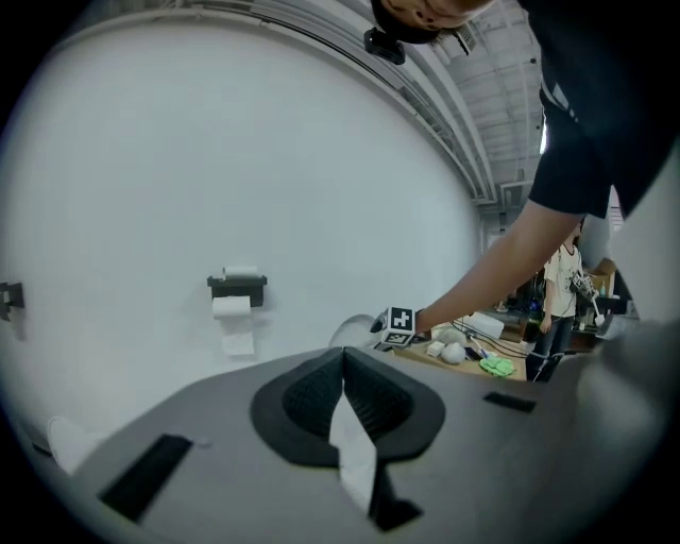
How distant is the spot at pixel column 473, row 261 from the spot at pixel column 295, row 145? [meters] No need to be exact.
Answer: 3.33
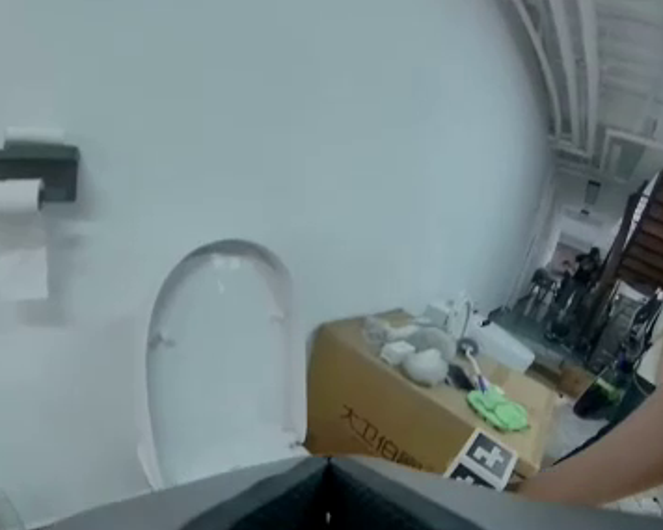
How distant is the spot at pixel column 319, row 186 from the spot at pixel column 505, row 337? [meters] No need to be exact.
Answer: 1.91
